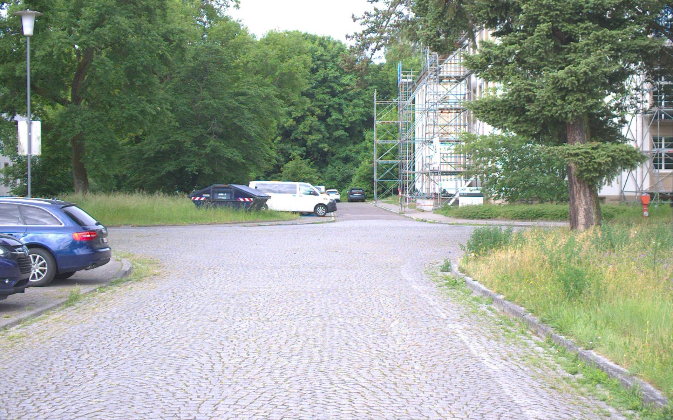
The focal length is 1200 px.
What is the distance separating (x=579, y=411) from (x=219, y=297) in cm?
908

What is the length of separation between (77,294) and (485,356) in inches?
357

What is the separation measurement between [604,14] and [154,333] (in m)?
16.2

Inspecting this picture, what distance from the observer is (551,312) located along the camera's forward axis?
14012 mm

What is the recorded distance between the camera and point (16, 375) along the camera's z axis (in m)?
10.1

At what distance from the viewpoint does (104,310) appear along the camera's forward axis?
52.9 feet

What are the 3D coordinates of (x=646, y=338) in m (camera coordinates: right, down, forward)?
(2.90, 1.22, 11.12)

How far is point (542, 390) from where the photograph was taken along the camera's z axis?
9.76 m

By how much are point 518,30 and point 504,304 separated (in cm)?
1240

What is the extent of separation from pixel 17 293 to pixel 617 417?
9016mm

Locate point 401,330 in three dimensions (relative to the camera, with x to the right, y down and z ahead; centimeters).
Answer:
(75, 139, 1347)

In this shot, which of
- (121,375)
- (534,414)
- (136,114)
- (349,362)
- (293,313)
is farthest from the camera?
(136,114)

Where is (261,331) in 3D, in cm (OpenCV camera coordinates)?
(-80, 137, 1314)

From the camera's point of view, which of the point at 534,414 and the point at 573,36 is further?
the point at 573,36

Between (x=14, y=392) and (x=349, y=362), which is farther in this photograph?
(x=349, y=362)

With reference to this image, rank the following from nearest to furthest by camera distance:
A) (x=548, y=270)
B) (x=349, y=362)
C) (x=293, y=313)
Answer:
(x=349, y=362)
(x=293, y=313)
(x=548, y=270)

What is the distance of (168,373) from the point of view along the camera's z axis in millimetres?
9983

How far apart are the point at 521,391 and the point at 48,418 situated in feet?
12.5

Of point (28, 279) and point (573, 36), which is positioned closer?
point (28, 279)

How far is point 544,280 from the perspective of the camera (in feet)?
56.4

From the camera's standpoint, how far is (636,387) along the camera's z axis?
31.0 feet

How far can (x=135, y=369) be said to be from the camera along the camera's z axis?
10.1m

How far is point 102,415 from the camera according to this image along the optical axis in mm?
7927
